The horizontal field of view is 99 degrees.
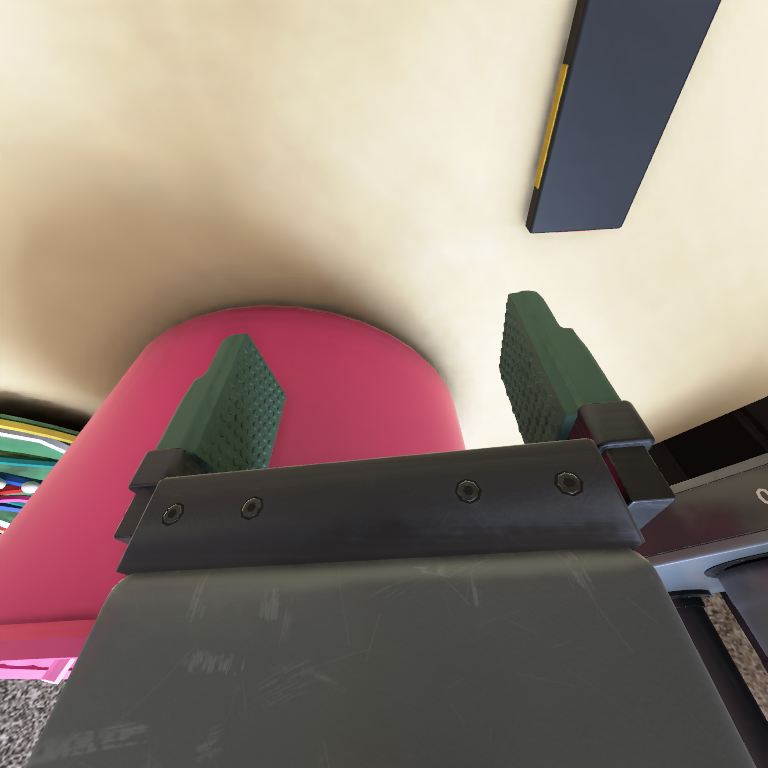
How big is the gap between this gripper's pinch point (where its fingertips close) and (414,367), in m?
0.155

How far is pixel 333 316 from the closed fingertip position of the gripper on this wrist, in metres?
0.150

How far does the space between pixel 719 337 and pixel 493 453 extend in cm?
39.7

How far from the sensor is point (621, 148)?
0.186 meters

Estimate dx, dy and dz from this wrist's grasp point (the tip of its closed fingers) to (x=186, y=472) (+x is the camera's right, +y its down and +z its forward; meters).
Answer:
(-0.052, 0.037, -0.043)

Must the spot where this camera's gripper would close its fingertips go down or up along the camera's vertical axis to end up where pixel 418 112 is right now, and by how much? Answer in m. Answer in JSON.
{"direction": "up", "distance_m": 0.141}

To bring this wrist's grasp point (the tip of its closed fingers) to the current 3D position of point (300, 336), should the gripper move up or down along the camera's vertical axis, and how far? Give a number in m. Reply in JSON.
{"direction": "up", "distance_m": 0.022}

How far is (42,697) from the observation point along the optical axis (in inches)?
35.09

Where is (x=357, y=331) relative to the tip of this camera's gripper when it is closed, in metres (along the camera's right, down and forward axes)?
(-0.020, -0.030, 0.137)

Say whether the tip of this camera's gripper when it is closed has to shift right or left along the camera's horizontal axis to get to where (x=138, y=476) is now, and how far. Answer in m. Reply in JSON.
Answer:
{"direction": "left", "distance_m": 0.062}

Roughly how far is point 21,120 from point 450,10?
24.0 cm

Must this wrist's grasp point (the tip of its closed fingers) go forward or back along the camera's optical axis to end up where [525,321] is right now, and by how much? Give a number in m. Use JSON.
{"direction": "back", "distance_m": 0.031}

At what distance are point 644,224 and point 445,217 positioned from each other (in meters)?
0.145

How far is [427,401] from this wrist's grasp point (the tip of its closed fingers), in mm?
143

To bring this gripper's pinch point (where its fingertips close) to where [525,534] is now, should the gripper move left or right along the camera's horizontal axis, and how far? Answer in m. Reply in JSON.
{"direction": "right", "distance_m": 0.025}

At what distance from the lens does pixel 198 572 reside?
60 millimetres

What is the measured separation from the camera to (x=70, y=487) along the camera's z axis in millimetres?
170

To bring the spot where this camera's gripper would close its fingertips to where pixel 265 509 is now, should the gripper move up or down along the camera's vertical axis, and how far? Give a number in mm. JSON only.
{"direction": "down", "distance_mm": 38}

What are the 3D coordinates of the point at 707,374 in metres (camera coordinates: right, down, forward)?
(0.352, -0.010, 0.354)

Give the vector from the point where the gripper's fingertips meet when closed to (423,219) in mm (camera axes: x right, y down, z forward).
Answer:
(29, -102, 97)
